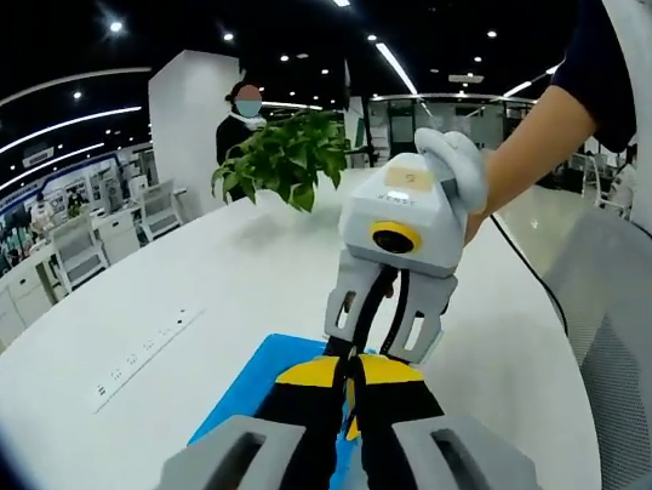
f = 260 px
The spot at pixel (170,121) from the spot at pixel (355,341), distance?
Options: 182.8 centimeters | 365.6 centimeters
365.6 centimeters
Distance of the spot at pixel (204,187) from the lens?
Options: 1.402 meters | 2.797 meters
2.797 meters
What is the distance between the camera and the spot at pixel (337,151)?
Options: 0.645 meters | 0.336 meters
0.645 meters
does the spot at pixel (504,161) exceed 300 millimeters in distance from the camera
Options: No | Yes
No
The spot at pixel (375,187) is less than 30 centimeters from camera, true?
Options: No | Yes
Yes
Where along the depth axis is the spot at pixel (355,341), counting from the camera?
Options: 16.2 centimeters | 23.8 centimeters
16.2 centimeters
